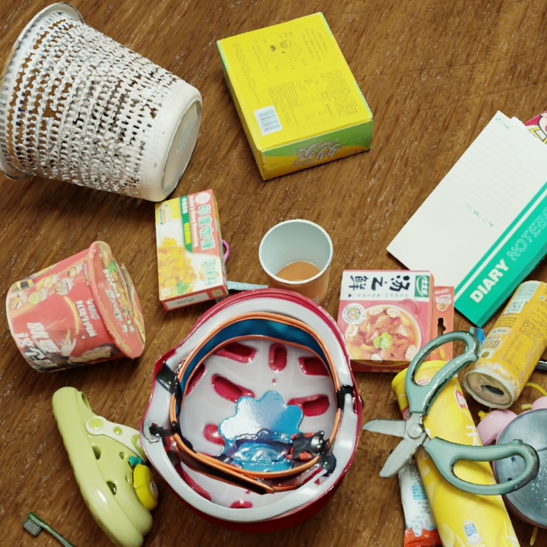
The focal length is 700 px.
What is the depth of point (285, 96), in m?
0.91
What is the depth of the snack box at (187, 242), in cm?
85.1
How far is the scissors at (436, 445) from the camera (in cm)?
66.4
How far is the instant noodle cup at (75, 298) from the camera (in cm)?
77.8
